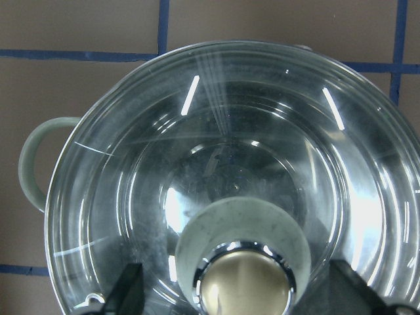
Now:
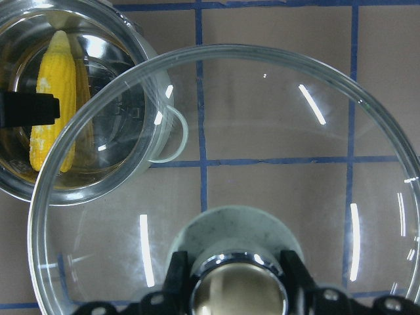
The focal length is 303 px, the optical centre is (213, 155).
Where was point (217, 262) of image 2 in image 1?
moved
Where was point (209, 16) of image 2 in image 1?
[412, 85]
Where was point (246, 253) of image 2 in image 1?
moved
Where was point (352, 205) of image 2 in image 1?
out of view
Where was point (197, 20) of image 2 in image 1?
[394, 89]
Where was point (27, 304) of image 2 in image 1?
out of view
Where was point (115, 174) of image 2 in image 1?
out of view
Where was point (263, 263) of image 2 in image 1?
moved
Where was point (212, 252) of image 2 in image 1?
moved
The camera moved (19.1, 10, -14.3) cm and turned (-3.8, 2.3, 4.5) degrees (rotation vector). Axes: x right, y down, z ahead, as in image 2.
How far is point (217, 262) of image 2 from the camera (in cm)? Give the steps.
Same point in image 1: it moved, so can't triangulate
Estimated depth: about 13.1 cm
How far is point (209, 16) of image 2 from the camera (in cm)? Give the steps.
Same point in image 1: (412, 85)
Lens distortion: small
Corrected for the turn = (412, 85) rotated by (3.8, -2.3, -4.5) degrees = (392, 51)
Disparity in x = 392 - 209 = 183 px
Pixels from centre = 392 - 213 = 179 px
Depth = (focal length * move right - pixels from centre * move ahead) / disparity = (303 * 19.1 - 179 * (-14.3)) / 183 = (5787.3 - (-2559.7)) / 183 = 8347 / 183 = 45.6 cm
